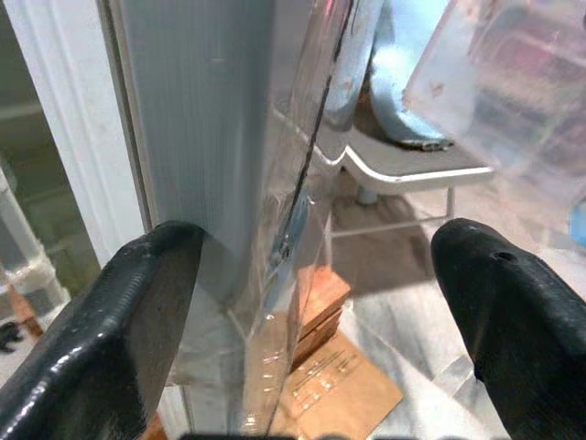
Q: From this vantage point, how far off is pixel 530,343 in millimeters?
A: The depth at pixel 530,343 is 64 mm.
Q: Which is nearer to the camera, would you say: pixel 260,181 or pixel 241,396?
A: Checking pixel 260,181 against pixel 241,396, the one with less depth is pixel 260,181.
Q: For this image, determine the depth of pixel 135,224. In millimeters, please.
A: The photo places pixel 135,224 at a depth of 114 mm.
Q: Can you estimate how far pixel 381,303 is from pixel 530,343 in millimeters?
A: A string stretched from pixel 530,343 to pixel 381,303 would measure 1015 mm.
